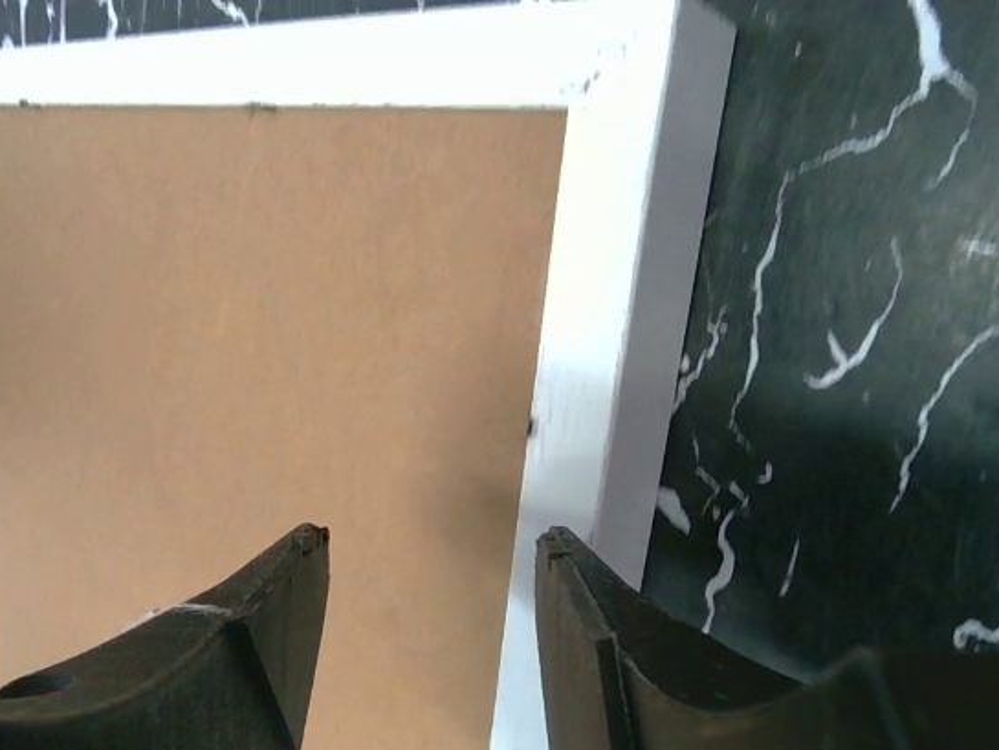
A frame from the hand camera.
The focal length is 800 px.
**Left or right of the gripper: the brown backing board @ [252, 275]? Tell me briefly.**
left

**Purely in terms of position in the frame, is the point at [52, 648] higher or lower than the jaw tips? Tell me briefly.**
The point at [52, 648] is lower in the frame.

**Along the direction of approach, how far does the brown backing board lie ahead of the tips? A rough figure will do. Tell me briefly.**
The brown backing board: 90 mm.

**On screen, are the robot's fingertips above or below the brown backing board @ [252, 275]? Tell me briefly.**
In the shot, the robot's fingertips are below the brown backing board @ [252, 275].

